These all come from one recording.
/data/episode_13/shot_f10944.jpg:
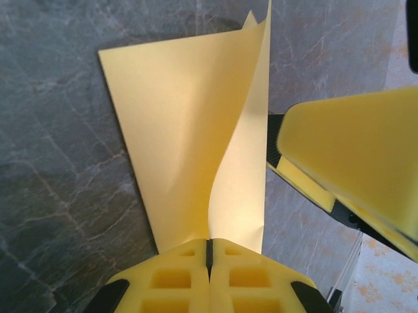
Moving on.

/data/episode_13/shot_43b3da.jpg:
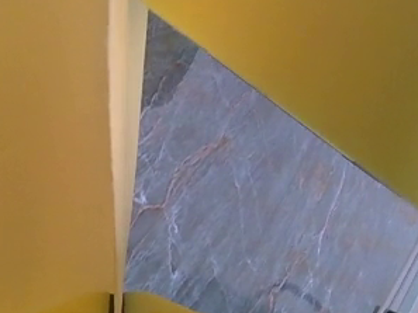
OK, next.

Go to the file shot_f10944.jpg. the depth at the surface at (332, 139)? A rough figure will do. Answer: 7cm
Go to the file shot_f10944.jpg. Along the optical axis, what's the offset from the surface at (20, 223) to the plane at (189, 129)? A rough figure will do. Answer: 3cm
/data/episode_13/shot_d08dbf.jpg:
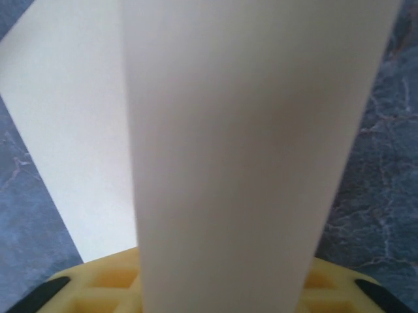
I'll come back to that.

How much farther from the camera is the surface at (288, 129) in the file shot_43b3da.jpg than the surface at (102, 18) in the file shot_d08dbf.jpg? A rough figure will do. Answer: 10cm
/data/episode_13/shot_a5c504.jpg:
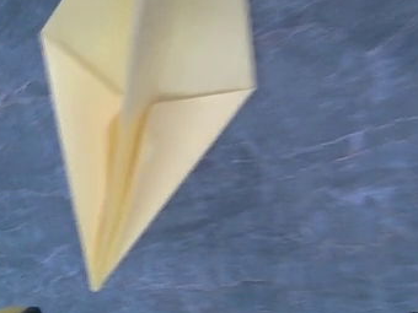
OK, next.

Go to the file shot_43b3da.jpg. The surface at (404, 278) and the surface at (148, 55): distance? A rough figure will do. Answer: 44cm
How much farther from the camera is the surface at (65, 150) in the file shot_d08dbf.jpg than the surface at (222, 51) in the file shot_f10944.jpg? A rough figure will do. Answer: 2cm
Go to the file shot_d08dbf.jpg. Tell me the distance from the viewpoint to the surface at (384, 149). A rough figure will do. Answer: 7cm
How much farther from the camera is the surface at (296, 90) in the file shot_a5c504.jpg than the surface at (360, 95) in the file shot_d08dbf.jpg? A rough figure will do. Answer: 19cm
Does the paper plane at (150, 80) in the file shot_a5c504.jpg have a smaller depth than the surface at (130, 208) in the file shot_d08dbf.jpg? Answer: No
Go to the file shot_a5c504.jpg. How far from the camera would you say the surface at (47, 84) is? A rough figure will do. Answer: 26cm
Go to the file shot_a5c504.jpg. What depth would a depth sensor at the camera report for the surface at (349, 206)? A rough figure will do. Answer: 25cm
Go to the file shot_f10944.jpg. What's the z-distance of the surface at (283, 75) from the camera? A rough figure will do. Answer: 15cm
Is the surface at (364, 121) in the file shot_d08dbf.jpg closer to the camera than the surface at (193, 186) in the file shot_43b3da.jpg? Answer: Yes
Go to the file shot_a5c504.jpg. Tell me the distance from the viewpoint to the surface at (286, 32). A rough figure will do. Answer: 25cm
